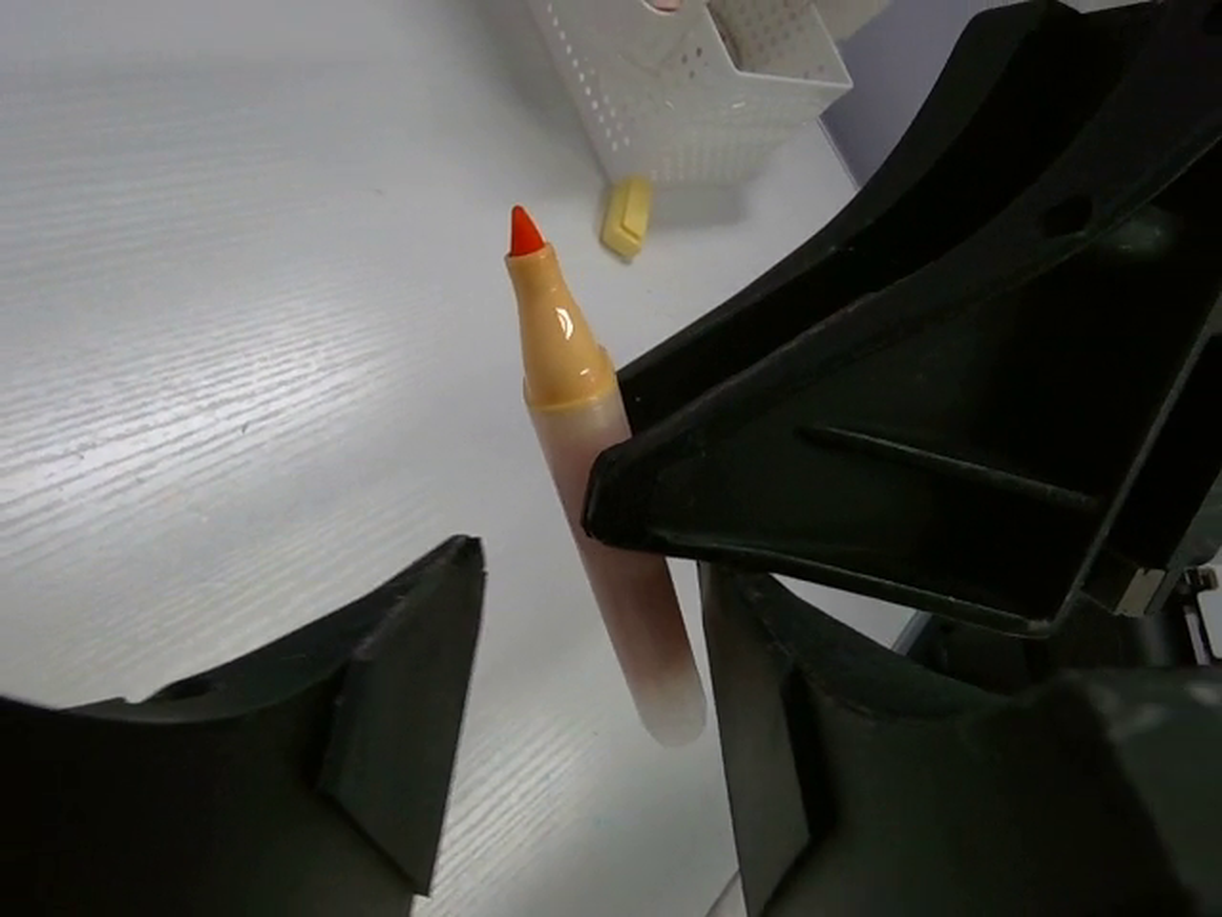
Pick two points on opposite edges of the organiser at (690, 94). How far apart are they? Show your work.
Real size ≈ 16.0 cm
Edges: (569, 92), (844, 92)
Apparent size = 844 - 569 = 275 px
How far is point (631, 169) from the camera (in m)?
0.421
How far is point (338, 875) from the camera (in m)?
0.076
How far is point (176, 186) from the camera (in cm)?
27.9
